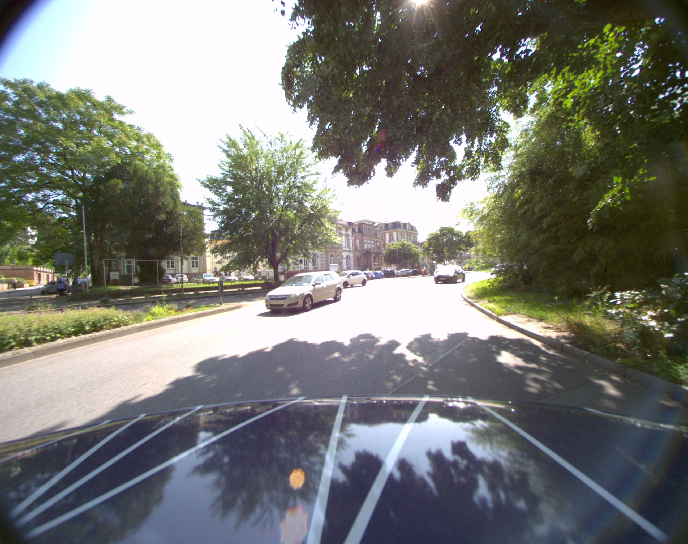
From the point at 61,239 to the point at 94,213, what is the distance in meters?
16.8

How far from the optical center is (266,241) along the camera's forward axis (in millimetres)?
21534

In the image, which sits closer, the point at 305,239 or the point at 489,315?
the point at 489,315

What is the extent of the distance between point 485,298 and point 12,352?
1374 cm

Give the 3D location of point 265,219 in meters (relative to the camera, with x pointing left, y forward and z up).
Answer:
(7.03, 21.32, 4.87)

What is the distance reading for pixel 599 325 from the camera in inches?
163

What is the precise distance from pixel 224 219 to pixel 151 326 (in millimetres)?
18725

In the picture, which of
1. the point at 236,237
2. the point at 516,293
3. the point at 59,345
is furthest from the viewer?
the point at 236,237

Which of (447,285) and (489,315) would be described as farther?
(447,285)

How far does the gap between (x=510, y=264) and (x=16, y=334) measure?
1538 centimetres

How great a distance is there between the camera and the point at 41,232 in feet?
83.7

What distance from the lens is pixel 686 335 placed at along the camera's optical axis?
3061mm

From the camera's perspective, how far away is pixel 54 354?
5062mm

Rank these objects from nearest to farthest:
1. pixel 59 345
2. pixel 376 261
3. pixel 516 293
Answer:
pixel 59 345, pixel 516 293, pixel 376 261

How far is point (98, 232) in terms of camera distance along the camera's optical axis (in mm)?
21861

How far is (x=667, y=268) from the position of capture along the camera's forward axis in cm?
683

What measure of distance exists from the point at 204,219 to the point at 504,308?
29442mm

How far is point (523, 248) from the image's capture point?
9.56 meters

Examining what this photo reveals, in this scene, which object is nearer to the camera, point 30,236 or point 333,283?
point 333,283

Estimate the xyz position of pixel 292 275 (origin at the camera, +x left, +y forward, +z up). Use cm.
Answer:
(989, 4520, -23)

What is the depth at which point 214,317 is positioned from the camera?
9335 millimetres

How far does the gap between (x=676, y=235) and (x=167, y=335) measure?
13.6m

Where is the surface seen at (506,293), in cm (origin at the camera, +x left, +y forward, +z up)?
(-737, 1102, -86)
